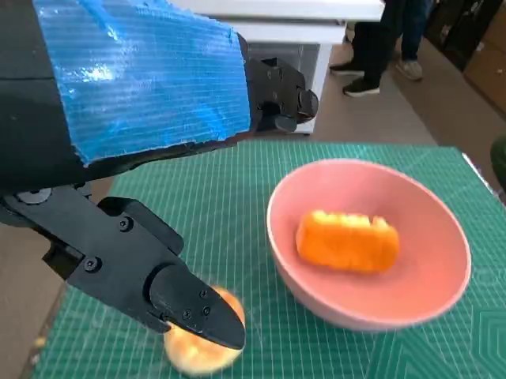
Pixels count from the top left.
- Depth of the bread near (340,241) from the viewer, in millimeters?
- Around 319 mm
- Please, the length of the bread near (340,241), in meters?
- Around 0.10 m
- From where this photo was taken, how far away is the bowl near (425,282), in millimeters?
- Around 305 mm
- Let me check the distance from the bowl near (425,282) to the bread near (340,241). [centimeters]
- Around 9 cm
